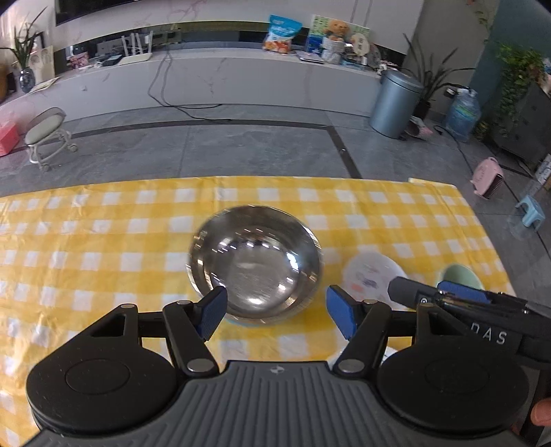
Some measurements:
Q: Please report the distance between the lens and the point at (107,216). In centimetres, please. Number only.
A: 31.8
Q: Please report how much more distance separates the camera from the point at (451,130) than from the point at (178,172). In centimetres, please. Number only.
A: 74.5
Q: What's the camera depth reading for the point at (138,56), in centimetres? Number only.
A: 108.3
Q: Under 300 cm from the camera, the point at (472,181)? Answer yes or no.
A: yes
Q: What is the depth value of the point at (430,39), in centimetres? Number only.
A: 122.2
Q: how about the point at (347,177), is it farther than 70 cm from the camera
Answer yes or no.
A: yes
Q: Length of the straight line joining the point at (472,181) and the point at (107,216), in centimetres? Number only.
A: 185.0
